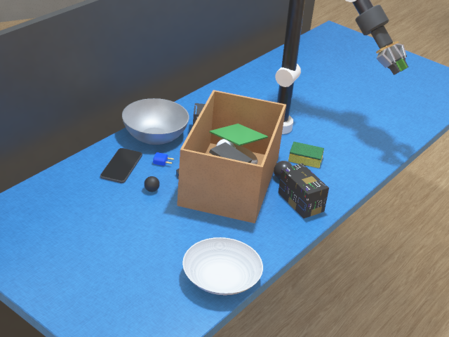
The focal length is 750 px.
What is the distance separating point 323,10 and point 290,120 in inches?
122.34

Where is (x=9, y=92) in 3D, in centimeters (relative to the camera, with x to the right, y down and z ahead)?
(-52.8, -18.7, 184.3)

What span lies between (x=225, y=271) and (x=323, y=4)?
3803 millimetres

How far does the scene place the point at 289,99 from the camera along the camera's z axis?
2118 mm

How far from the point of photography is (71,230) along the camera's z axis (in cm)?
176.1

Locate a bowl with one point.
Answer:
(222, 265)

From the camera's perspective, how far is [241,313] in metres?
2.78

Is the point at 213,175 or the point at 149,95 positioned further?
the point at 149,95

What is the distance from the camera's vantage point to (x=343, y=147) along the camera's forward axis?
7.020 feet

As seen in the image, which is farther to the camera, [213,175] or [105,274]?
[213,175]

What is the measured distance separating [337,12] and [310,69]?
8.897 ft

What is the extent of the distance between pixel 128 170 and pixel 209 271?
41.5 cm

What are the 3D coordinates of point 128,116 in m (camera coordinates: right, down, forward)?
(-0.270, -0.146, 2.102)

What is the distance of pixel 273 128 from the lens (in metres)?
2.02

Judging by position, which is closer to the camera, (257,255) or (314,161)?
(257,255)

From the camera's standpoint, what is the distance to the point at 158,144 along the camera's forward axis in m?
2.05

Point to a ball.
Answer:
[151, 184]

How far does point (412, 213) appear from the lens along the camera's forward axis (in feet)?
11.00

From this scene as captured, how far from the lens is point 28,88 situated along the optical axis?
1.89 metres
